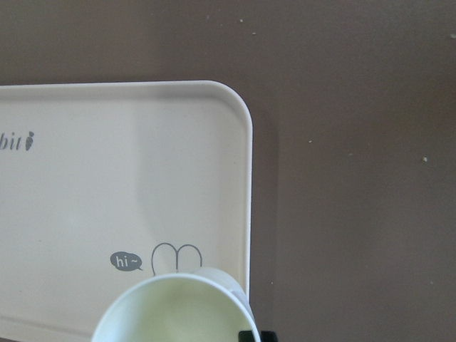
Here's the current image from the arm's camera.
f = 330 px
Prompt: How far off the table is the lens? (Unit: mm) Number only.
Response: 235

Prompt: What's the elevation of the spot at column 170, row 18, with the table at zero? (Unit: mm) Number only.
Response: 0

